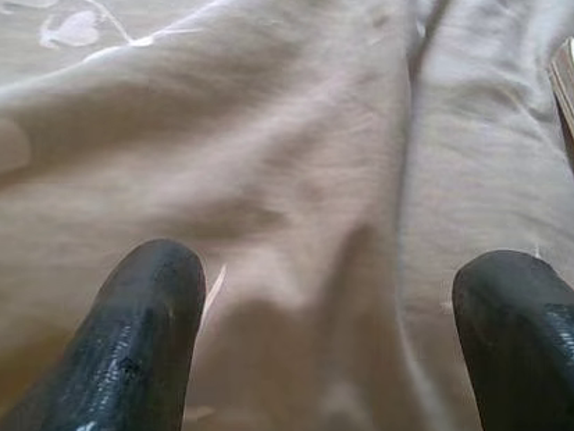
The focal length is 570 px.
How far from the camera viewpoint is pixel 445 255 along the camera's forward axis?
21.4cm

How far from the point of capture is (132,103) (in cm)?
21.8

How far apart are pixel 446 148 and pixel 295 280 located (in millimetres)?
90

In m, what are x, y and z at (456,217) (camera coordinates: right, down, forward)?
(0.067, 0.001, 0.222)

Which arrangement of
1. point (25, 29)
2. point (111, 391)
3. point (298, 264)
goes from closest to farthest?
point (111, 391) → point (298, 264) → point (25, 29)

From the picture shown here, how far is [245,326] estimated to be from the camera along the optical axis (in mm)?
196

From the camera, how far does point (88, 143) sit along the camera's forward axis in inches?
8.26

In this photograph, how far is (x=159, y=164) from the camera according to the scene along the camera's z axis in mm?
211

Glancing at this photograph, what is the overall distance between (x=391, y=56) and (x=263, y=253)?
4.07 inches

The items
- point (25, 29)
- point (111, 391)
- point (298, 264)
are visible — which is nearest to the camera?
point (111, 391)

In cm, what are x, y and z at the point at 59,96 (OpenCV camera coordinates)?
(-8.6, -4.5, 21.4)

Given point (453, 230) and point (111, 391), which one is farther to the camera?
point (453, 230)

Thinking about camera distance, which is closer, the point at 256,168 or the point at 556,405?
the point at 556,405

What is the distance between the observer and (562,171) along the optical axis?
9.69 inches

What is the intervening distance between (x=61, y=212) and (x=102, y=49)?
0.074 meters

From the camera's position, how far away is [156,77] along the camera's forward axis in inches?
8.81

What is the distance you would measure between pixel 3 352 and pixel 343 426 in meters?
0.125

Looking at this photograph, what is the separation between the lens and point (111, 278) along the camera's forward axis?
0.092m

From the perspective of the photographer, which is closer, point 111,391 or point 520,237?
point 111,391

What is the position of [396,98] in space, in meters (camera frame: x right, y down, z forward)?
(0.045, -0.048, 0.230)

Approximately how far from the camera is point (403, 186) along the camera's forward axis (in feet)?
0.724

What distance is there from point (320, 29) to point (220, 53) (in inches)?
1.78
